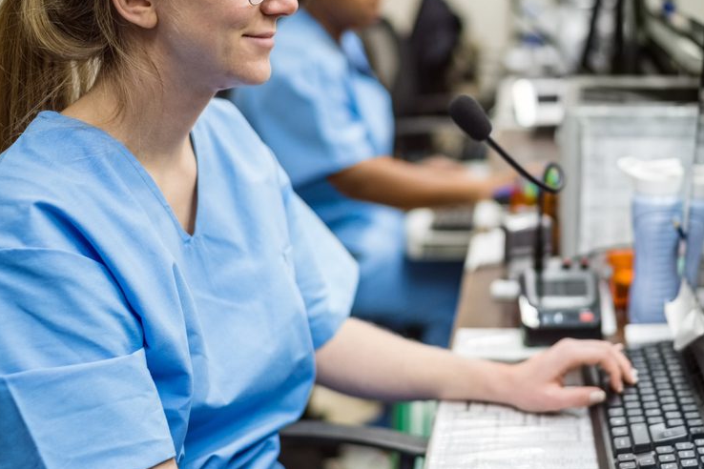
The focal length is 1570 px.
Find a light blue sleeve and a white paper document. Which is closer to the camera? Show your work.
Light blue sleeve: pixel (31, 386), depth ~ 113.6 cm
White paper document: pixel (507, 459), depth ~ 137.6 cm
Compare the depths: 113.6 < 137.6
Closer: light blue sleeve
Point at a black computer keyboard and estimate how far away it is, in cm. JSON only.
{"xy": [665, 457], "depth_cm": 130.4}
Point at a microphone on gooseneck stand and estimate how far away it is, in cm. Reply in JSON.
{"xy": [564, 279], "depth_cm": 176.8}
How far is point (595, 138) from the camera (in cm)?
194.4
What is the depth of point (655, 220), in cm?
165.2
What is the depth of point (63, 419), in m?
1.140
